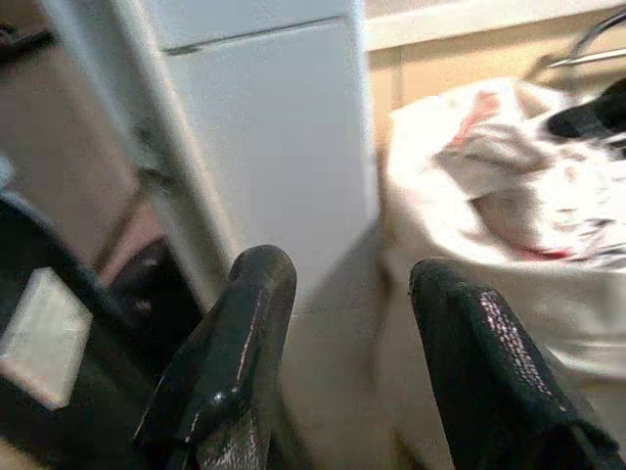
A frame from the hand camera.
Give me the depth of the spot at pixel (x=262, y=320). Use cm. 6.9 centimetres
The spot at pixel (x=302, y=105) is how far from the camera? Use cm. 26.3 centimetres
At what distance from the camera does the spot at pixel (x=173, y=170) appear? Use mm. 281 millimetres
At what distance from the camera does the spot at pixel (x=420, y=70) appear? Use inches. 18.0 inches
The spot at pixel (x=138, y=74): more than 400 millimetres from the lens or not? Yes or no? no
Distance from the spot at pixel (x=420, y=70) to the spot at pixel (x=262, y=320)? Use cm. 45.7 centimetres
